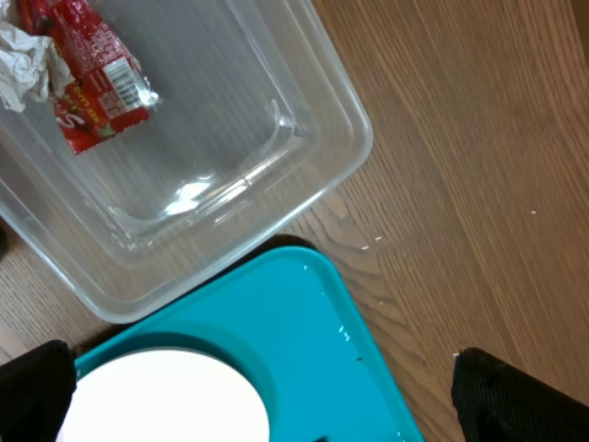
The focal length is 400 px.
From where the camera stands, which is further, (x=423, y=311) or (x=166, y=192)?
(x=423, y=311)

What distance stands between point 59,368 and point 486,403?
9.3 centimetres

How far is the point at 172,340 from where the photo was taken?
1.092 feet

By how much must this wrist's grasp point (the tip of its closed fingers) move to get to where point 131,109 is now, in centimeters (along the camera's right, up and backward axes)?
(-10.4, 11.0, -17.0)

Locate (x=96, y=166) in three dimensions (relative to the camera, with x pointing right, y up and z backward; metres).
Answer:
(-0.147, 0.040, -0.284)

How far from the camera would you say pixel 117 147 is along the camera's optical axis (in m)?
0.285

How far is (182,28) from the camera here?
0.279 m

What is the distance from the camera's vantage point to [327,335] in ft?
1.227

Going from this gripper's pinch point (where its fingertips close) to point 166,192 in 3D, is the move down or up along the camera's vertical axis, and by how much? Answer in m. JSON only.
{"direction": "up", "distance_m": 0.056}

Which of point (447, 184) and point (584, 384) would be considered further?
point (584, 384)

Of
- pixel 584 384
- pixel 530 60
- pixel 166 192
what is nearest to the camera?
pixel 166 192

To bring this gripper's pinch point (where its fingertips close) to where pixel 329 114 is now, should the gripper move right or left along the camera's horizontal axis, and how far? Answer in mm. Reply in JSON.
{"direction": "right", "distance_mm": 35}

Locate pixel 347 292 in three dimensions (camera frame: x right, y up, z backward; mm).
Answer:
(47, -64, -361)

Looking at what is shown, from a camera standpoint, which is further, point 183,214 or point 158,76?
point 183,214

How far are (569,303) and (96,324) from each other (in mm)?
477

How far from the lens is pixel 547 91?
1.225ft

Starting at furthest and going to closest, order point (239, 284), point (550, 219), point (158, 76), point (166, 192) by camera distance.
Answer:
point (550, 219) > point (239, 284) > point (166, 192) > point (158, 76)

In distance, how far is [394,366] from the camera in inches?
15.99

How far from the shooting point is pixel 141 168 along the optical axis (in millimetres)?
293

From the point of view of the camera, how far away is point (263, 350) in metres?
0.360

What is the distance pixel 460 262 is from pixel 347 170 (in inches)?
8.79

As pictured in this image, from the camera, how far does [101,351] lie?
0.309 meters

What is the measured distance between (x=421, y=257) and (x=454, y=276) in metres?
0.045

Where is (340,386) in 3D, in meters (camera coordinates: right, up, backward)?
(0.044, -0.161, -0.392)

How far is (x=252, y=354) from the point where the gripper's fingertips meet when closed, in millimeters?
278

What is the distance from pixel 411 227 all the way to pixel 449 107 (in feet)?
0.357

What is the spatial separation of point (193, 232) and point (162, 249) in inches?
1.10
